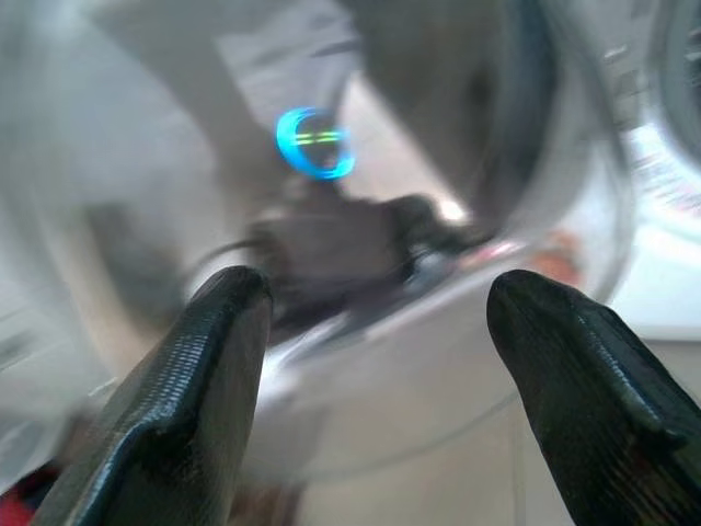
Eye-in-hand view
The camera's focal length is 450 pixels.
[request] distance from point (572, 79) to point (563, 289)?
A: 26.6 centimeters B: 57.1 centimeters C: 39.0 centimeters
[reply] A
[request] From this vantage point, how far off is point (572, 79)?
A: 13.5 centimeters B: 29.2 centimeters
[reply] B
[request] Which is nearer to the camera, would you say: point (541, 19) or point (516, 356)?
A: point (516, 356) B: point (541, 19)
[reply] A
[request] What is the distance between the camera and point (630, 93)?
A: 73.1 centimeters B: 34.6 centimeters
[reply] B
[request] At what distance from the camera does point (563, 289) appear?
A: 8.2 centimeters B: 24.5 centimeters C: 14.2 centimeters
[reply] A
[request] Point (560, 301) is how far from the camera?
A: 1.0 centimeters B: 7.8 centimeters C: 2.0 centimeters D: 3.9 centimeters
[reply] B
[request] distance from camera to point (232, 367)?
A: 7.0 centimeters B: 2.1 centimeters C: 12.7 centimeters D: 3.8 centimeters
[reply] A
